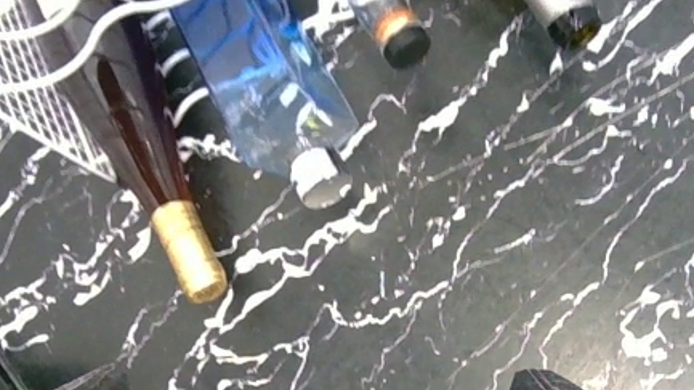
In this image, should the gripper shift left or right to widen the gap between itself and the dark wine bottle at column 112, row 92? right
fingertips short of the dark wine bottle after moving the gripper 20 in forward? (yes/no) No
